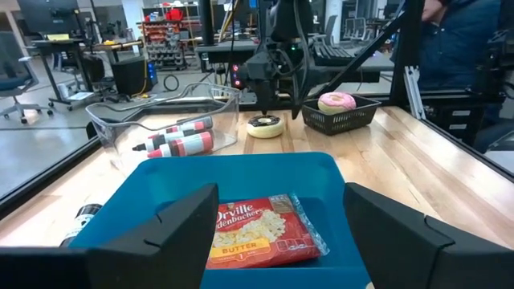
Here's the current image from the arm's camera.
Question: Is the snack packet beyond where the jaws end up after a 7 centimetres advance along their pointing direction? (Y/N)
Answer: Y

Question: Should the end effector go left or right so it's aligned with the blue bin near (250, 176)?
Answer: That's left.

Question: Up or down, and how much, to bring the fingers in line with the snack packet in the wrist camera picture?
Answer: Jog 13.1 centimetres down.

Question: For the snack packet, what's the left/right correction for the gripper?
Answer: Something like 0.2 centimetres to the left.

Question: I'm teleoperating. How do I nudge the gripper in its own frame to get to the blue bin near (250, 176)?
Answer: It's 2.2 centimetres to the left, 10.4 centimetres down and 22.4 centimetres forward in the gripper's frame.

